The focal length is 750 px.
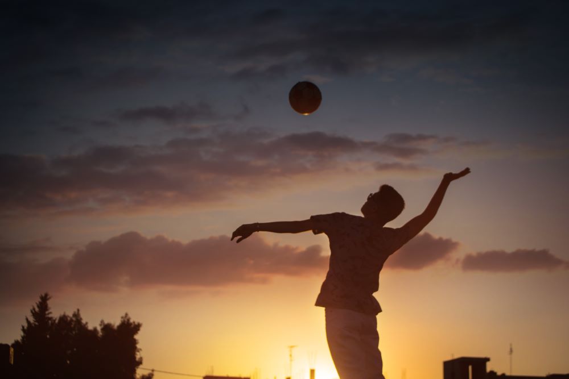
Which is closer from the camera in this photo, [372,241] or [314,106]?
[372,241]

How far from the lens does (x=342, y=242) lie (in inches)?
356

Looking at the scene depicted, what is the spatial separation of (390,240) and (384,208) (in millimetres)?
392

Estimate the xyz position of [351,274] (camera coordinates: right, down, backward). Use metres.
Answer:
(0.79, 1.00, -8.92)

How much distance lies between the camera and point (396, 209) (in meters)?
9.34

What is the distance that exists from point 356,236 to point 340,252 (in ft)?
0.93

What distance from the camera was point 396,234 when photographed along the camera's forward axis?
931cm

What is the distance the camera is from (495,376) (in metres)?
41.8

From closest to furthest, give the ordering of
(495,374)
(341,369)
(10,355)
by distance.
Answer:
1. (341,369)
2. (10,355)
3. (495,374)

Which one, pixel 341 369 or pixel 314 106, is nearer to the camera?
pixel 341 369

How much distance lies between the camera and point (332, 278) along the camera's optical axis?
8.89 metres

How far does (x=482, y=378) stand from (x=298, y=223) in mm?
23915

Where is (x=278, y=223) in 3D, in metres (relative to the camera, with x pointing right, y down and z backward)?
(-0.07, 0.40, -9.04)

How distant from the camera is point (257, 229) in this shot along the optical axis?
9242 millimetres

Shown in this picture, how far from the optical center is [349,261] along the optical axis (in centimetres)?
898

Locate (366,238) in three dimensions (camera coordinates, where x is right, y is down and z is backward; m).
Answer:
(0.98, 0.60, -9.10)

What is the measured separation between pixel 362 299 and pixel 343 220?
3.26 ft

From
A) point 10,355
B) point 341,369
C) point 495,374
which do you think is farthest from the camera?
point 495,374

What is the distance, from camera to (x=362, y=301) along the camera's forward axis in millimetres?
8781

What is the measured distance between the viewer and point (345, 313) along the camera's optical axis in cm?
866

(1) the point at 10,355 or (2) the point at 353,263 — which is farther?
(1) the point at 10,355

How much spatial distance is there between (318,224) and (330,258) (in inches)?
17.8

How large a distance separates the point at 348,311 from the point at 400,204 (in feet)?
5.08
